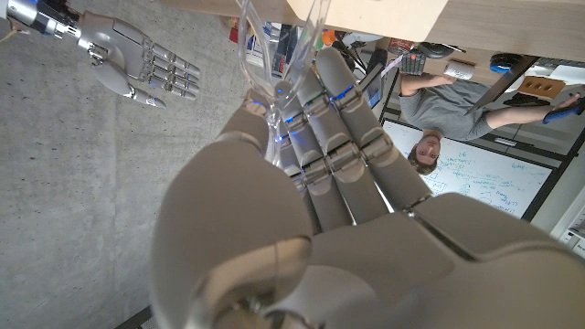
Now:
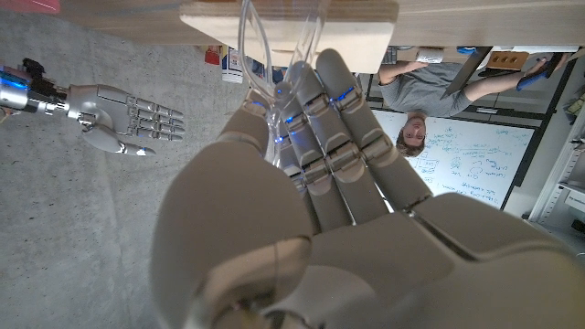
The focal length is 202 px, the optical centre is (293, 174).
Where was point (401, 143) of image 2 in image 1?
[413, 159]
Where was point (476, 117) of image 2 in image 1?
[493, 147]
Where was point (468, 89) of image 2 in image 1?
[490, 115]
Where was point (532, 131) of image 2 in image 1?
[549, 171]
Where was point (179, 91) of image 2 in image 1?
[199, 64]
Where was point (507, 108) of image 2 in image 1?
[527, 143]
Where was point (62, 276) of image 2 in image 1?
[53, 224]
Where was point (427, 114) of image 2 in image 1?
[443, 134]
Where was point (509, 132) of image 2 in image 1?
[525, 167]
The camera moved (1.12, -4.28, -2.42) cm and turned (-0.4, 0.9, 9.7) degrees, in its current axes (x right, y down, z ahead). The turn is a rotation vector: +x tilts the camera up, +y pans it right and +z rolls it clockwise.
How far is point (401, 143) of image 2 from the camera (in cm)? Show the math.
Same point in image 1: (413, 159)
Lens distortion: small
Without the rotation = (413, 159) rotated by (0.4, -0.9, -9.7) degrees = (405, 138)
Disparity in y = 138 - 143 = -5 px, too small to triangulate
Depth by eye: about 152.4 cm
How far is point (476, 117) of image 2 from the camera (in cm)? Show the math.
Same point in image 1: (493, 147)
Lens distortion: small
Without the rotation = (493, 147) rotated by (0.4, -0.9, -9.7) degrees = (480, 113)
Disparity in x = 480 - 476 = 4 px, too small to triangulate
Depth by eye: about 163.8 cm
